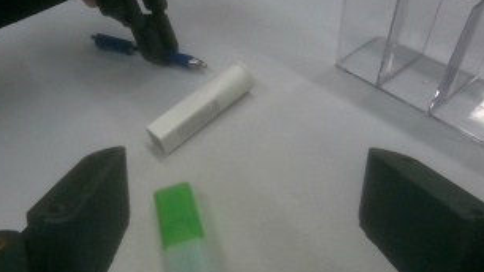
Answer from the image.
Q: How far off is the organizer from whoever took this picture? [mm]
A: approximately 197 mm
Q: How wide does the tube measure? [mm]
A: approximately 25 mm
Q: What is the true 3D distance from the tube at (198, 119) to the highlighter at (190, 269)? [mm]
A: approximately 111 mm
Q: Guess the length of the tube. [mm]
A: approximately 91 mm
Q: i need the depth for the tube
[mm]
A: approximately 251 mm
